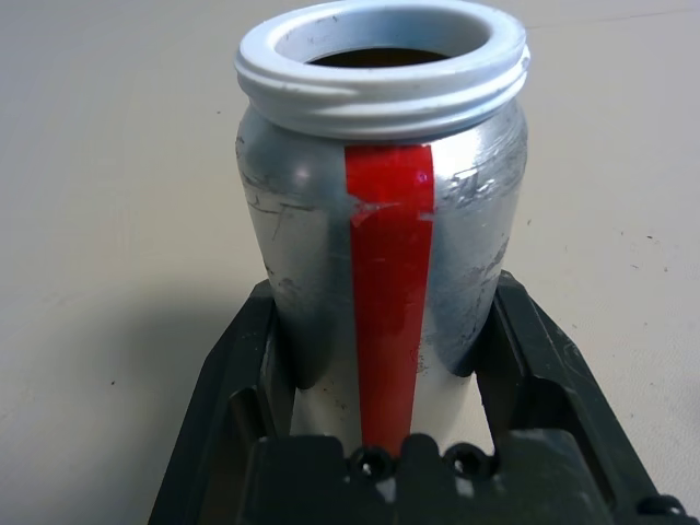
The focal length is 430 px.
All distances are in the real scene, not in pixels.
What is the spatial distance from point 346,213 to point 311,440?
34mm

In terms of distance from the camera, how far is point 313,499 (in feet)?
0.182

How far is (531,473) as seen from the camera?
0.187ft

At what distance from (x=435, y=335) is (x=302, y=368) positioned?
3.2 cm

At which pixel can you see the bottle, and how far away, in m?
[383,219], 0.061 m

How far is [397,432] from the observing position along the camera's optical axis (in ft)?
0.320

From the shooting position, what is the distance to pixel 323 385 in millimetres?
94

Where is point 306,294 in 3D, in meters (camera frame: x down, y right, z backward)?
(0.005, -0.008, -0.077)

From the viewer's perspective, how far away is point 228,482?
69 millimetres

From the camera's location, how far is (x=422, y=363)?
0.280 ft

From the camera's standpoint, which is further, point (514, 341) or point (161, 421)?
point (161, 421)

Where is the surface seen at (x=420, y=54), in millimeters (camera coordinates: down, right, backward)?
(-39, 13, -80)

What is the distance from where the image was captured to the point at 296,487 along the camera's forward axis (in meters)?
0.057

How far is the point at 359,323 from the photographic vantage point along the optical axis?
76 millimetres

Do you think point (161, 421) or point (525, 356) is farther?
point (161, 421)

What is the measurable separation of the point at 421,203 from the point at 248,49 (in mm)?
34

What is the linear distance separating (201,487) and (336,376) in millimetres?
34

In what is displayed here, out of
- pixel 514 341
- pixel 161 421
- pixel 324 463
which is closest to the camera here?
pixel 324 463
